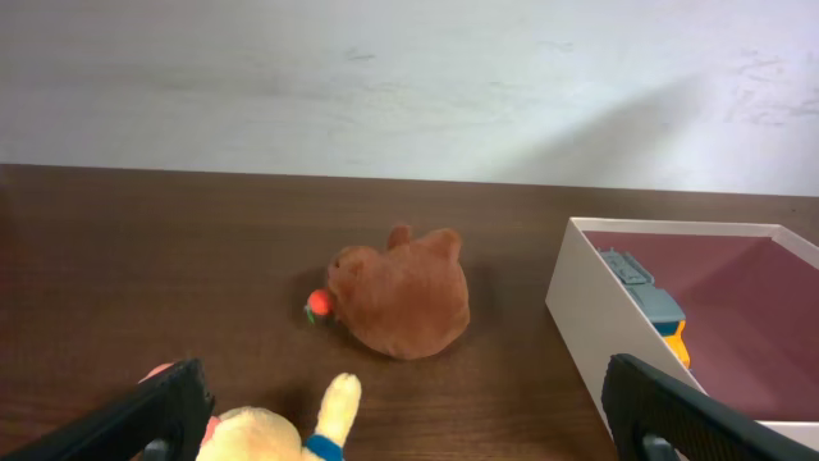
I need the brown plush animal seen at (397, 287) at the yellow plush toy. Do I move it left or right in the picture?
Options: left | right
left

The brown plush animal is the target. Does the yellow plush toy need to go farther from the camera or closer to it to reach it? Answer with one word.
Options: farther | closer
farther

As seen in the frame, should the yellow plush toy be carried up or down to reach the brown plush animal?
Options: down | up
up

